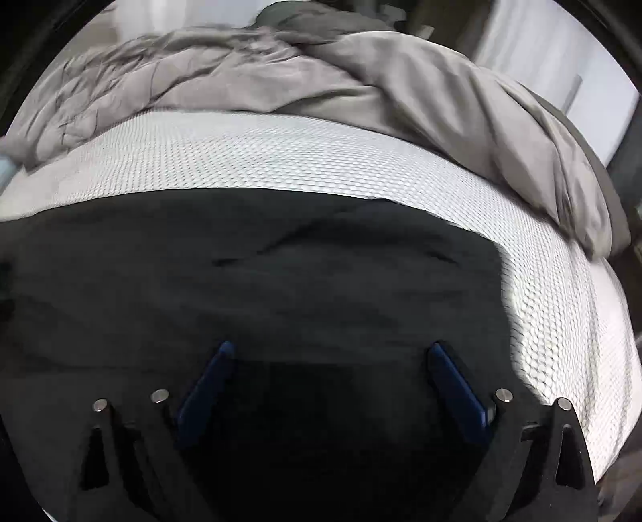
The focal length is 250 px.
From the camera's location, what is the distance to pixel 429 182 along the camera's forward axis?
266mm

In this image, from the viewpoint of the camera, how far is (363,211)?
0.580 feet

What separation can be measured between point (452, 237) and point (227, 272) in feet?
0.549

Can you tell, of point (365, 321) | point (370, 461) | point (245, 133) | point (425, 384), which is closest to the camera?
point (370, 461)

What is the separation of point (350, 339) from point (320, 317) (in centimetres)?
2.1

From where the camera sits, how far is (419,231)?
0.177 m

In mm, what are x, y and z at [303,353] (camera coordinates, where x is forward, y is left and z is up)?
(123, 13, -41)

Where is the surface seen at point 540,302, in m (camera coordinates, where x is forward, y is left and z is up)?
(0.171, -0.198, -0.027)

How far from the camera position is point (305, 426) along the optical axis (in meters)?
0.099

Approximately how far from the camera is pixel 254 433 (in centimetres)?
9.3

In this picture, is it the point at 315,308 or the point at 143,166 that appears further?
the point at 143,166

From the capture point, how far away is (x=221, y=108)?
0.356 meters

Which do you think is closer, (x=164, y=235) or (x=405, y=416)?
(x=405, y=416)

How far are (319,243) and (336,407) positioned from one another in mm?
105

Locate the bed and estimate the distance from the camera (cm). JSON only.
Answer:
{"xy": [401, 92], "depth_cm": 30.3}

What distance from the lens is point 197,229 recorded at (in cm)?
16.1

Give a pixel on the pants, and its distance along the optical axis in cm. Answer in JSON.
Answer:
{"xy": [261, 273], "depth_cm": 15.3}

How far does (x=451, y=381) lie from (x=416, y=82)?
1.313 feet

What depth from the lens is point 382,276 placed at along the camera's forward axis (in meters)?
0.159
